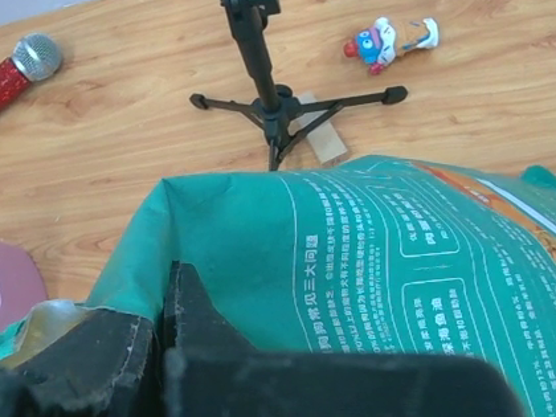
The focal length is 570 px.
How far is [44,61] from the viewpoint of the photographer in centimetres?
59.2

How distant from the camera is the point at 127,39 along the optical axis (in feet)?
2.05

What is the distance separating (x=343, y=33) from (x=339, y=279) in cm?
44.7

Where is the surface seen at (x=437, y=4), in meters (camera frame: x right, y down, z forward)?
(0.149, -0.194, 0.563)

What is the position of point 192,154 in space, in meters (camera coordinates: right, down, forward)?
(-0.083, -0.052, 0.543)

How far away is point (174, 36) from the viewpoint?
613 mm

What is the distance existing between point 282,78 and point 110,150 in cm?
18.7

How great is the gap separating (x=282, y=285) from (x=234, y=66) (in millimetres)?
448

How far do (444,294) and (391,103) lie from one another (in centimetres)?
37.3

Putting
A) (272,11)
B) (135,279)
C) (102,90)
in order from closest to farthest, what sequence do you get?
(135,279) → (272,11) → (102,90)

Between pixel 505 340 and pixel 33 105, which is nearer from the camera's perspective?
pixel 505 340

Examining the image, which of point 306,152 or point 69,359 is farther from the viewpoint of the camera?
point 306,152

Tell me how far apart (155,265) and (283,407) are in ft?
0.31

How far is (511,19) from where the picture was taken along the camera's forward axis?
1.774 feet

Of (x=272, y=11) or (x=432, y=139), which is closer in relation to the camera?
(x=272, y=11)

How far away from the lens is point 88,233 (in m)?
0.53

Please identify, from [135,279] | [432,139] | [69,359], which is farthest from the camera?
[432,139]

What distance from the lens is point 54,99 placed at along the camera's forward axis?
0.61 metres

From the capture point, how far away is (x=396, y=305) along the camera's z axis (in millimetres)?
169

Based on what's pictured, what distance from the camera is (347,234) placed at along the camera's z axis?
172mm

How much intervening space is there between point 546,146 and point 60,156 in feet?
1.47

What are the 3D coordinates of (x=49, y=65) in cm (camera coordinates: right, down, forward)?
(-25.4, -16.0, 60.1)

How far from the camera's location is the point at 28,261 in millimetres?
513
